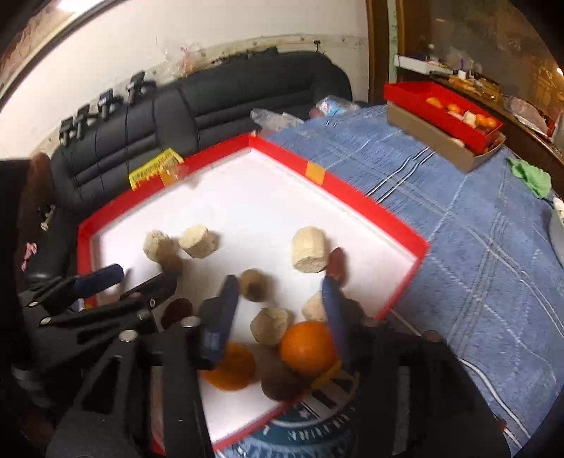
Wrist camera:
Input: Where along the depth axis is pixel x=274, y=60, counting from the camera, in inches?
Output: Around 33.8 inches.
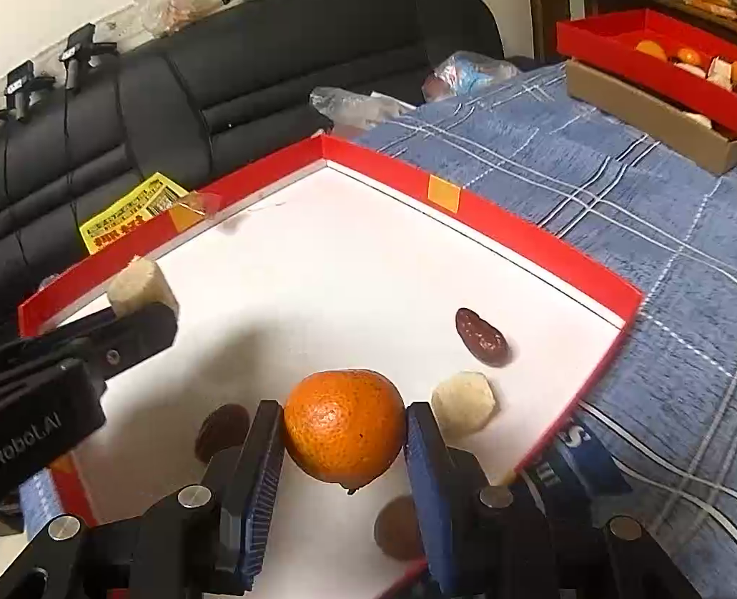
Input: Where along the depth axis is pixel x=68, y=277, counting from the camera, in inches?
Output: Around 9.4 inches.
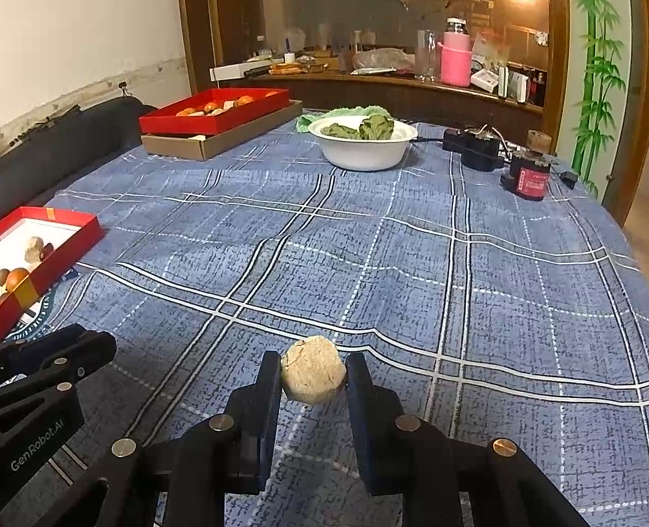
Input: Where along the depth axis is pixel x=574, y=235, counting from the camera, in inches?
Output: Around 10.8 inches.
